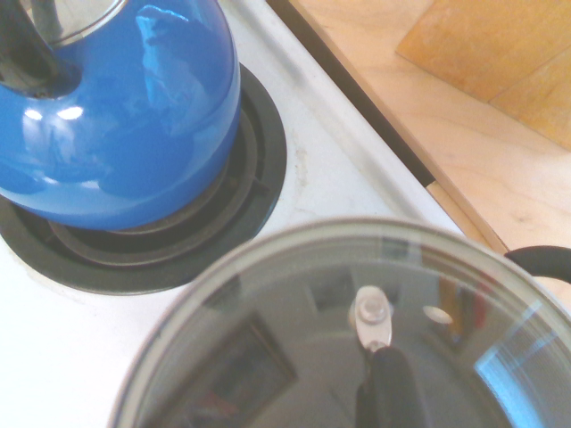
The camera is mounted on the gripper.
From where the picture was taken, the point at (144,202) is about 28 centimetres away.
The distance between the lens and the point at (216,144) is 29 centimetres.
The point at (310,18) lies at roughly 39 centimetres from the camera.
